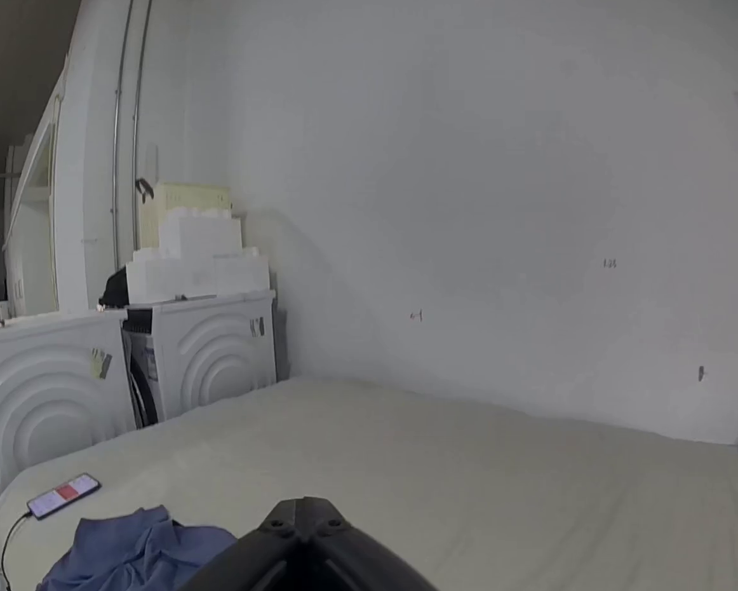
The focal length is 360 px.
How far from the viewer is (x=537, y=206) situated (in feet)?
3.444

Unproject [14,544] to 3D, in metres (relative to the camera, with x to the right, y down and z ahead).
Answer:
(-0.592, 0.405, 0.291)

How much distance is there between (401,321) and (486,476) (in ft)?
2.381

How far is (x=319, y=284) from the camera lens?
4.931 ft

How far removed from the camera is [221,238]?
130.6cm

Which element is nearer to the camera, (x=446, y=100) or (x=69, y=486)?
(x=69, y=486)

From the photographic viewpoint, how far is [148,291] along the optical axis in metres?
1.016

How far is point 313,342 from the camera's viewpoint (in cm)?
153.4

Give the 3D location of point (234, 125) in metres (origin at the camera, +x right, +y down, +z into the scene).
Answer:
(-0.669, -0.936, 1.726)

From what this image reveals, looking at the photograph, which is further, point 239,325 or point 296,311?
point 296,311

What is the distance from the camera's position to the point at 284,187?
157.0 cm

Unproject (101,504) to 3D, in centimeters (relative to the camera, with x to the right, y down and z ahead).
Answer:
(-49.5, 38.2, 46.4)

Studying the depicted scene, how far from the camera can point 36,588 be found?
0.745 ft

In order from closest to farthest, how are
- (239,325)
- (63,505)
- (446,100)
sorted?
(63,505) < (446,100) < (239,325)

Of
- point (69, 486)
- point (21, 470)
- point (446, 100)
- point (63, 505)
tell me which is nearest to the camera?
point (63, 505)

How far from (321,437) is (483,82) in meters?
1.229

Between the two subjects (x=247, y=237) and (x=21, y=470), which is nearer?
(x=21, y=470)

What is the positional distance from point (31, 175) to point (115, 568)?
4.397 m

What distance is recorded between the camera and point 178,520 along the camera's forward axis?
0.464 m

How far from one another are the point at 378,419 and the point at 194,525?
1.903 ft

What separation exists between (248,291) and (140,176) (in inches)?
43.13

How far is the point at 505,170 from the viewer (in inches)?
43.02

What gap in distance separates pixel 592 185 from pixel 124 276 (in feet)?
5.310
